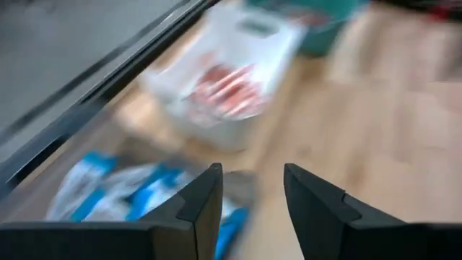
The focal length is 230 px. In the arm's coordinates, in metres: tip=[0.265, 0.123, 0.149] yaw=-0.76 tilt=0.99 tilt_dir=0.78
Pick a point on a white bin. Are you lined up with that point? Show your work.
White bin: pixel (250, 37)
Spot straight below the gripper: (237, 242)
Offset right in the image ≈ 0.022 m
Offset up in the image ≈ 0.291 m
Image right, in the arm's axes = (cos(yaw), sin(yaw)) = (cos(-0.76), sin(-0.76)) = (0.725, -0.689)
Image up, in the arm's axes = (-sin(yaw), cos(yaw)) = (0.689, 0.725)
Move = offset right × image right + offset up × image up = 0.022 × (0.725, -0.689) + 0.291 × (0.689, 0.725) = (0.216, 0.196) m
New position = tip + move = (0.265, 0.123) + (0.216, 0.196) = (0.481, 0.319) m
Length of the move = √(0.216² + 0.196²) = 0.292 m
Lined up (within 0.02 m)? 0.292 ≥ 0.02, so no
